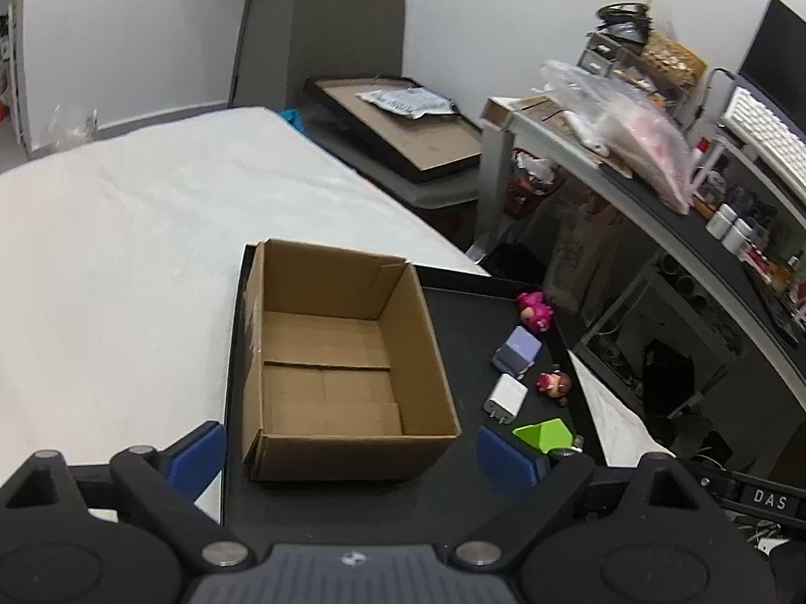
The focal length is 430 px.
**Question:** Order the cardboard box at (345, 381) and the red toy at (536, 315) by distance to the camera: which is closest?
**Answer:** The cardboard box.

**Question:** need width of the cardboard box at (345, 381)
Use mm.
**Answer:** 155 millimetres.

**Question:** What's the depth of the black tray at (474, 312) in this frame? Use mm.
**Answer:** 540 millimetres.

